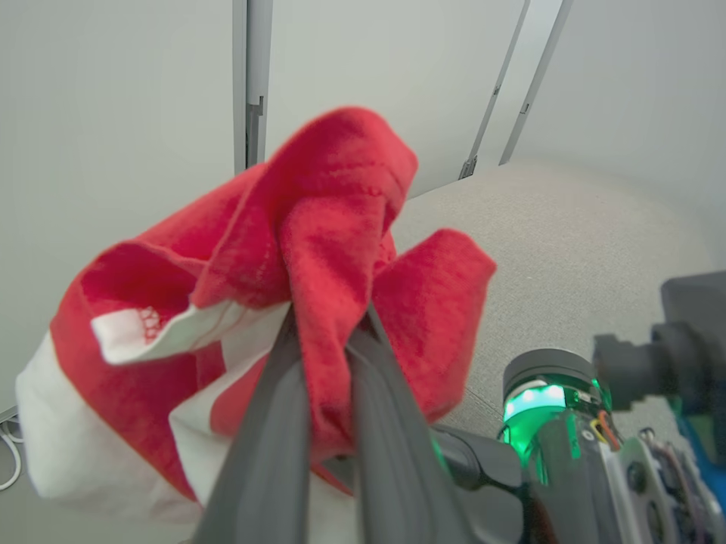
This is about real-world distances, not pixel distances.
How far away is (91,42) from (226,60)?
193mm

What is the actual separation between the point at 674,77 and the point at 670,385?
1.402 m

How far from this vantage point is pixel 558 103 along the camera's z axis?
1.275m

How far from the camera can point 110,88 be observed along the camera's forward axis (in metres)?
0.441

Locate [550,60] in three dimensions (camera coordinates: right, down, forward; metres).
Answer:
(0.630, -0.713, 1.245)

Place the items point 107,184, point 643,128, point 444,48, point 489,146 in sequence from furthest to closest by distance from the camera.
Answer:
point 489,146 > point 643,128 > point 444,48 > point 107,184

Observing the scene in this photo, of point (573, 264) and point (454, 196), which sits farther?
point (454, 196)

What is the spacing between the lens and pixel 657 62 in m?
1.063

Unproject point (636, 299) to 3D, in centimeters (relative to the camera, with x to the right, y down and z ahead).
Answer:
(39.7, 4.0, 55.6)

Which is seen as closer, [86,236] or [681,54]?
[86,236]

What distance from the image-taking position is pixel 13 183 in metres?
0.405

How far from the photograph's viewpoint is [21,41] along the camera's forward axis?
350mm

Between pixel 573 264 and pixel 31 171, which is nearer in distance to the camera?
pixel 31 171

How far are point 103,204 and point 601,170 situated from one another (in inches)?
53.09

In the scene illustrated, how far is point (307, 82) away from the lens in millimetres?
699

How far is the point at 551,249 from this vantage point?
62.9 cm

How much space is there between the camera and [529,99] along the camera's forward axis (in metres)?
1.329

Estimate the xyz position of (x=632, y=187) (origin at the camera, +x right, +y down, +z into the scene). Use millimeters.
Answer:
(758, -238, 1065)

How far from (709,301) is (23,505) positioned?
0.794 m

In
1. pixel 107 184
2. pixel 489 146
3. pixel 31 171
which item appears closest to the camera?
pixel 31 171

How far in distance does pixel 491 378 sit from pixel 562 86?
1.235m

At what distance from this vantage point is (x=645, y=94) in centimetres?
110.9

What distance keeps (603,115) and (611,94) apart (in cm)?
6.4
